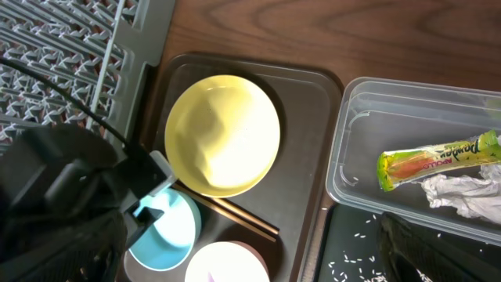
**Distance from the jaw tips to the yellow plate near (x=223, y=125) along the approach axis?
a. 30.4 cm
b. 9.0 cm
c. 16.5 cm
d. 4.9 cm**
a.

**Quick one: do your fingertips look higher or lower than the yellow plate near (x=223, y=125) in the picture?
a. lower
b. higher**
a.

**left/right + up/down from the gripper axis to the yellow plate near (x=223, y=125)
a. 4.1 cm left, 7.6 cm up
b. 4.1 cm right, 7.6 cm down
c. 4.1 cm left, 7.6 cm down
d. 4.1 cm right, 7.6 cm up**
c.

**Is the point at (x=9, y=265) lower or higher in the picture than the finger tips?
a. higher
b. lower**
b.

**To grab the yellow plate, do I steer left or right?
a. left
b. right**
a.

